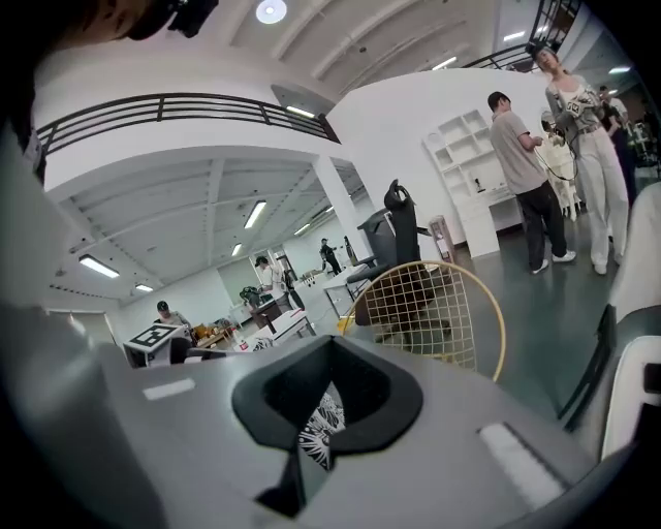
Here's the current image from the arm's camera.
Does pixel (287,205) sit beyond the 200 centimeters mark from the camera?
yes
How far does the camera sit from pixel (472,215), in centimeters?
148.6
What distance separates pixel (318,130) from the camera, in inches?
104.4
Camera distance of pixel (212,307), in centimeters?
442.0
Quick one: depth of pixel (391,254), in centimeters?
153.9
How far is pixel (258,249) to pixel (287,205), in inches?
90.4
